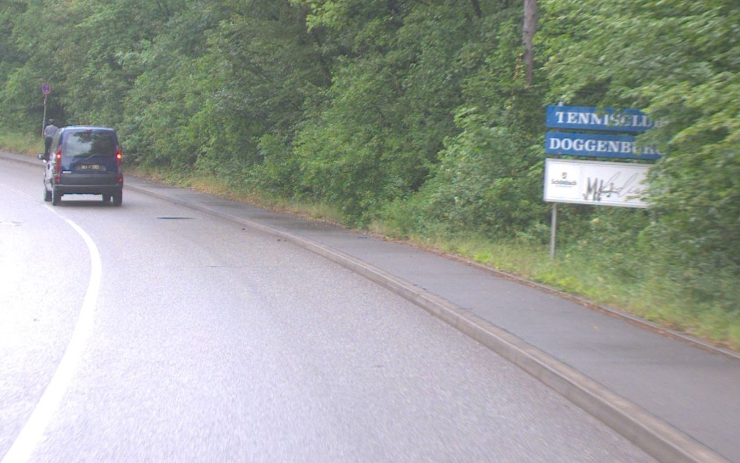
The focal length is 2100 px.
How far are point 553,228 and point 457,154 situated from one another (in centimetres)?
353

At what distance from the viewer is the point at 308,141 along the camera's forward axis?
45737mm

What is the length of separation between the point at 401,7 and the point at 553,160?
12.7m

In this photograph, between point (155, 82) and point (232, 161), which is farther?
point (155, 82)

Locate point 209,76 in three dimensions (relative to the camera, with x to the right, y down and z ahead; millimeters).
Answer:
(-4416, -4254, 57618)

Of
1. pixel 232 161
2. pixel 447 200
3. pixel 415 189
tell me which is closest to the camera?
pixel 447 200

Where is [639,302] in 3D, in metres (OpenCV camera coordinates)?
(2.45, 0.64, 19.13)

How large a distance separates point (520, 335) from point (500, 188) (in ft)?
43.8

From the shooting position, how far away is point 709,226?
2044 centimetres

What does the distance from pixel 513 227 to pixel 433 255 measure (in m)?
1.78

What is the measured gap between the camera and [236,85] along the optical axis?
51881mm

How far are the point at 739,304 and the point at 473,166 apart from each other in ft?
43.3

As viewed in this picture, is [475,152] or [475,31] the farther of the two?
[475,31]

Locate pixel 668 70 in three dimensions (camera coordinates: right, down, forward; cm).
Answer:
(281, -150, 1979)

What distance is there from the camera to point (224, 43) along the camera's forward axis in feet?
199

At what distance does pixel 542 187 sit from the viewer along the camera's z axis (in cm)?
2865

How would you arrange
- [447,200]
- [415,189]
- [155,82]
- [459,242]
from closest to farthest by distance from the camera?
[459,242] → [447,200] → [415,189] → [155,82]

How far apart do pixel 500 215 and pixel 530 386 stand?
15.7m

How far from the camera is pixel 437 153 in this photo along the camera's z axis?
3510 centimetres

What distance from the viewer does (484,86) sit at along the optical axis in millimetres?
33013

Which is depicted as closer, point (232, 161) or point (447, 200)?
point (447, 200)

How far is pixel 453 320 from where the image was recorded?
1908 centimetres

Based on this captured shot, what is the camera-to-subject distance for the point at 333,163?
36986mm
